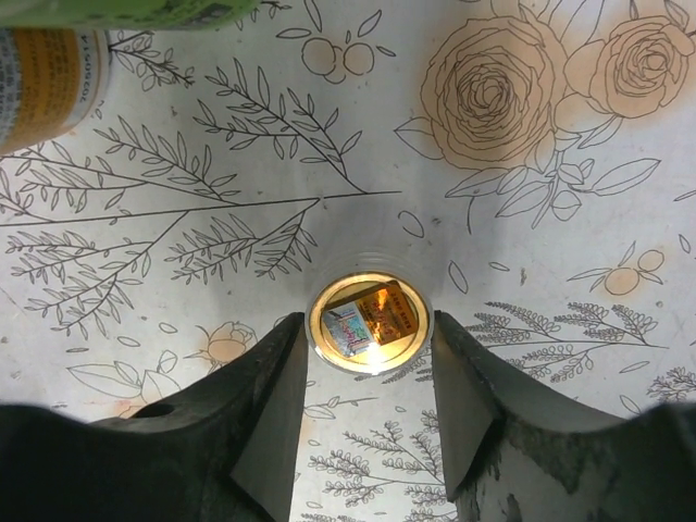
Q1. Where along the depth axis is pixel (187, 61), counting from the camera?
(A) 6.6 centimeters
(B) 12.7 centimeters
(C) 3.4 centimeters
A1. B

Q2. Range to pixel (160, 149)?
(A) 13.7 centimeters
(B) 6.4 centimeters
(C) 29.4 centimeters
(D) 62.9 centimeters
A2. A

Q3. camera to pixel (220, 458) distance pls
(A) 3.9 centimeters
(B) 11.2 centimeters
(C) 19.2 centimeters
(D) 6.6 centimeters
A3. D

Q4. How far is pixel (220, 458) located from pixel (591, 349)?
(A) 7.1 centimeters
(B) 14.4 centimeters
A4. B

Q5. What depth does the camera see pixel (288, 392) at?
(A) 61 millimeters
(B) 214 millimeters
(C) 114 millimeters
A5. C

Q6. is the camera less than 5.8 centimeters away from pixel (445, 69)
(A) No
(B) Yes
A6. A

